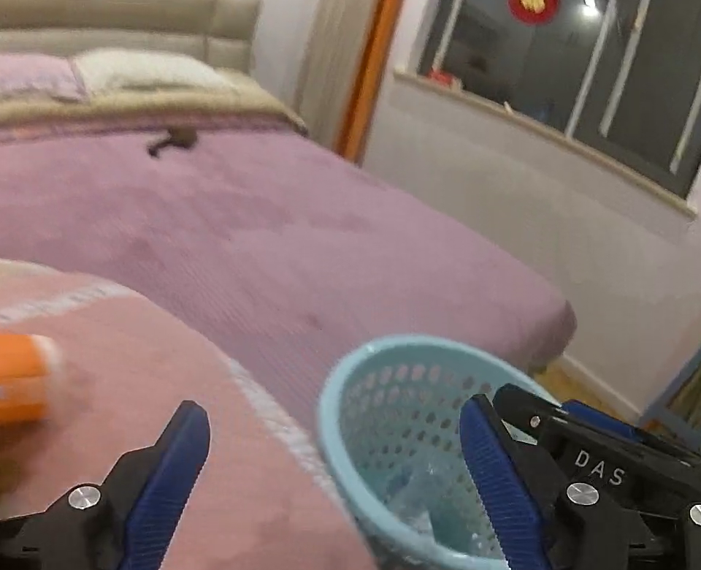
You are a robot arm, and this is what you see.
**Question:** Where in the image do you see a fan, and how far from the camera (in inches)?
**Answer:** I don't see any fan in this image.

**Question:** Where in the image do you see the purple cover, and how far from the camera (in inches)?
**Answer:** (161, 218), 34.8 in

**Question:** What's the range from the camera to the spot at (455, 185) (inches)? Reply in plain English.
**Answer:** Its depth is about 81.5 in.

